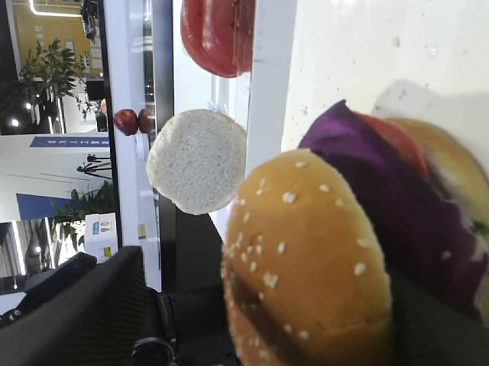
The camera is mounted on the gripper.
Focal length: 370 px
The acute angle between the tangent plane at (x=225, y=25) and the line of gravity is 21°.
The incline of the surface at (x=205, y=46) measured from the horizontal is 45°.
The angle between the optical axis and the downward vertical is 70°.
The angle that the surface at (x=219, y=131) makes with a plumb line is 5°.
